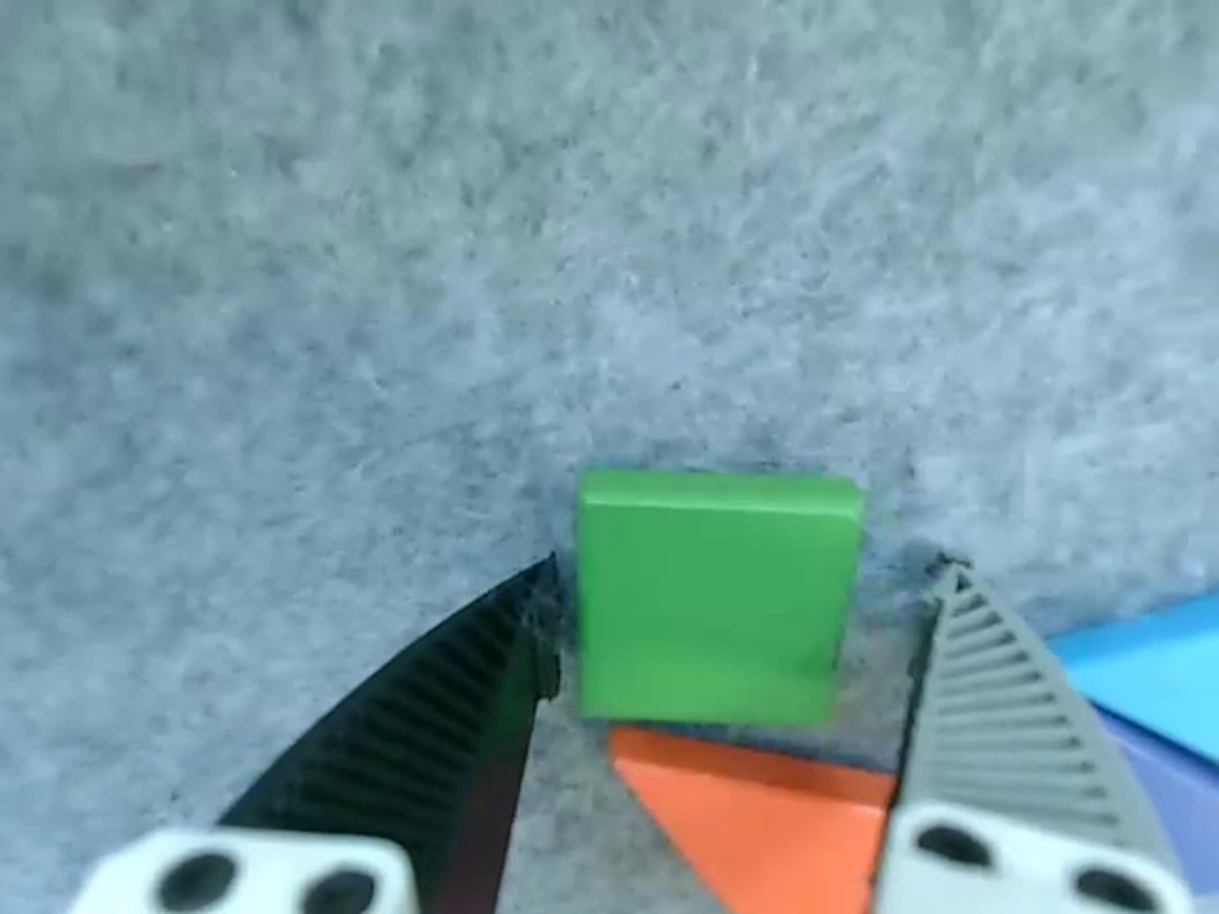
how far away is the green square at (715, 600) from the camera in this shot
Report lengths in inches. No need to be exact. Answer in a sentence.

Relative to the camera, the green square at (715, 600) sits at a depth of 4in.

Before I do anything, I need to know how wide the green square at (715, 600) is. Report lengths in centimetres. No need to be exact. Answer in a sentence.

The true width of the green square at (715, 600) is 3cm.

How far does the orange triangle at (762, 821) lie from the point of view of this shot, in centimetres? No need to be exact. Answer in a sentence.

Measured from the camera, the orange triangle at (762, 821) is 12cm away.

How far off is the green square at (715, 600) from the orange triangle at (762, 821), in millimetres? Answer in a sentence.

Measured in 3D, the distance from the orange triangle at (762, 821) to the green square at (715, 600) is 37mm.

